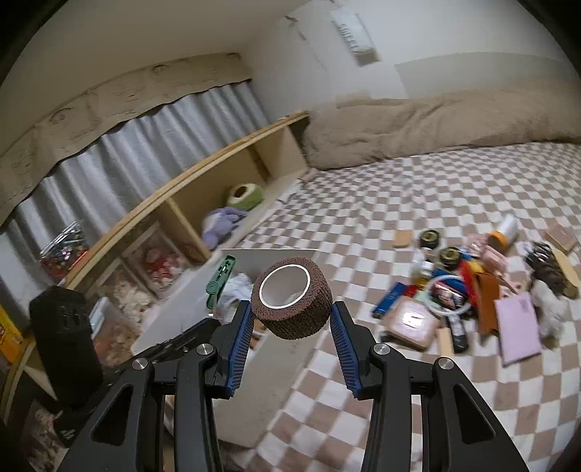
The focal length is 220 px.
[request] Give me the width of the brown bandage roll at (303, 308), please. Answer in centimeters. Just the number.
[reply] 3.8
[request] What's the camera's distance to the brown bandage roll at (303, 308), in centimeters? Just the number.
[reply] 9.9
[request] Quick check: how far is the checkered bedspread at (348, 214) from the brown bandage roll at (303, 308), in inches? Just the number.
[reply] 22.6
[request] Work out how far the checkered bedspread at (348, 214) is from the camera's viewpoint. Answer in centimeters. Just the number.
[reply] 63.4
